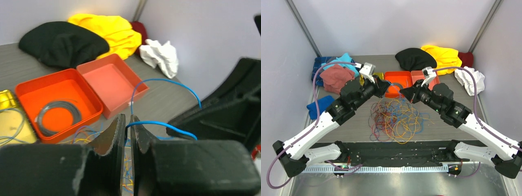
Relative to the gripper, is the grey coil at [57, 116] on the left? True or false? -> true
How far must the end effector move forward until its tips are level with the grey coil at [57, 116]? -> 18.4 cm
